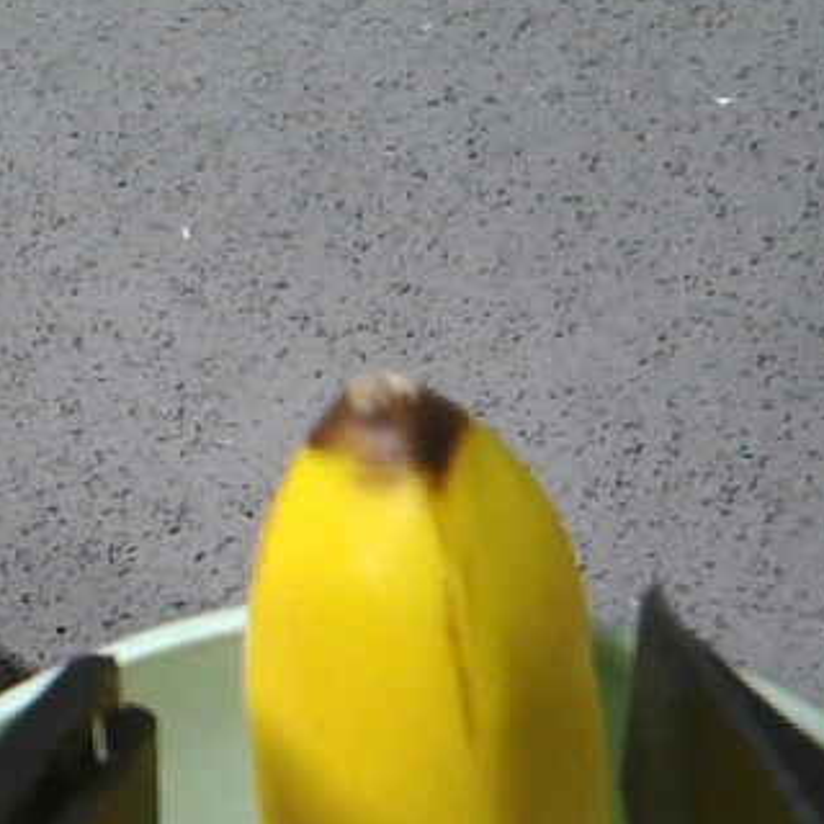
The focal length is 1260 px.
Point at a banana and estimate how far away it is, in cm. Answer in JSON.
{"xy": [421, 650], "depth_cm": 11.0}
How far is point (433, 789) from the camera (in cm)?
11.3
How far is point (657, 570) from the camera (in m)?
0.266
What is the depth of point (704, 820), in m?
0.094
